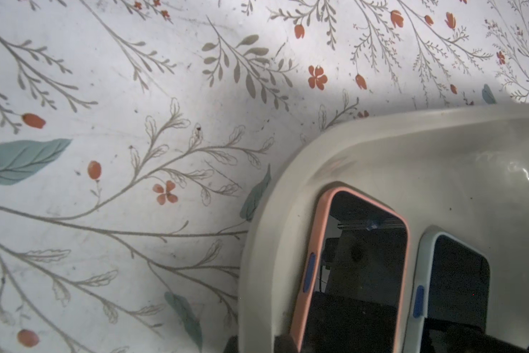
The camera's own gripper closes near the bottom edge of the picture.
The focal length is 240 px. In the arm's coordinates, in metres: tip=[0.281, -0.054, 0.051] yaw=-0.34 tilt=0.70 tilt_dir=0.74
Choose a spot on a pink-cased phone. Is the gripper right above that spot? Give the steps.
Pink-cased phone: pixel (316, 241)
Going straight down, the gripper lands at: (256, 346)
Offset right in the image ~ 0.046 m
Offset up in the image ~ 0.040 m
Image right, in the arm's axes = (cos(yaw), sin(yaw)) = (cos(-0.34), sin(-0.34)) = (0.943, -0.333)
Image up, in the arm's axes = (-sin(yaw), cos(yaw)) = (0.333, 0.943)
Move = offset right * image right + offset up * image up = 0.046 * (0.943, -0.333) + 0.040 * (0.333, 0.943) = (0.057, 0.022) m
New position = tip + move = (0.281, -0.054) + (0.057, 0.022) = (0.338, -0.032) m
Length of the move = sqrt(0.057**2 + 0.022**2) = 0.061 m
Lined up (within 0.02 m)? 0.061 >= 0.02, so no
